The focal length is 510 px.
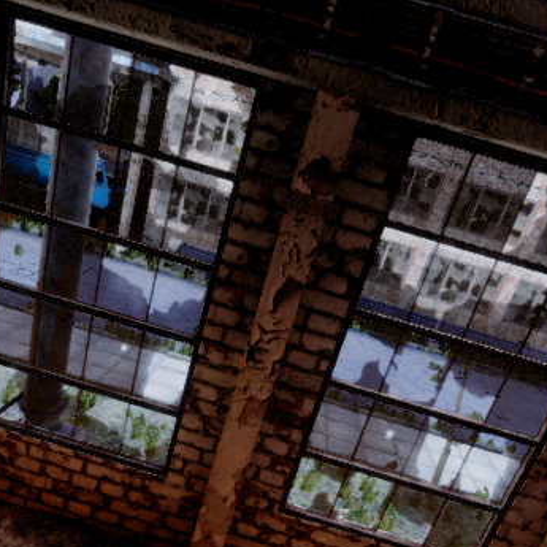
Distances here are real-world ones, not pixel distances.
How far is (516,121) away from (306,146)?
5.83ft

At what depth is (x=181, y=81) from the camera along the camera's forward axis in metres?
24.7

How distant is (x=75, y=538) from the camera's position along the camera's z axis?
664 cm

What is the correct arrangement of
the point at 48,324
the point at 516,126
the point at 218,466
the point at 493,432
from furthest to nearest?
the point at 48,324 > the point at 493,432 > the point at 218,466 > the point at 516,126

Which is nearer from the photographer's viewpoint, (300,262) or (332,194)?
(332,194)

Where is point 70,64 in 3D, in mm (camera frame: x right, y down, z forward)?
(-2564, -2562, 6806)

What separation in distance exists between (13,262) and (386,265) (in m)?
24.2

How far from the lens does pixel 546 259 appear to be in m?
24.8

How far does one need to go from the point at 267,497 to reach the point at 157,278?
56.2 feet

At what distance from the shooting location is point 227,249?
238 inches

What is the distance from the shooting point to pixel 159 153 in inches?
234

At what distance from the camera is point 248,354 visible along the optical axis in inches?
213

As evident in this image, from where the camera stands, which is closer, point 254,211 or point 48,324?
point 254,211

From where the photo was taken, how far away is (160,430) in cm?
1099

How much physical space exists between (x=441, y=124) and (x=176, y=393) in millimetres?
9926

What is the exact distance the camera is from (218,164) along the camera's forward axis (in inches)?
993

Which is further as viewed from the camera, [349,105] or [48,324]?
[48,324]

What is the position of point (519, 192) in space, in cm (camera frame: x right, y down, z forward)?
(1117, -348, 2436)

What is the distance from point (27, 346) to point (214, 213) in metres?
23.8

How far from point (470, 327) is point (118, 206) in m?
19.9

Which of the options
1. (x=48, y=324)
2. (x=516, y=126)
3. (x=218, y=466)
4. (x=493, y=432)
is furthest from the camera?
(x=48, y=324)

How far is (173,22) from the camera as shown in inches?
186

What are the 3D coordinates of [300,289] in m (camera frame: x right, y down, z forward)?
(0.27, 0.19, 5.24)
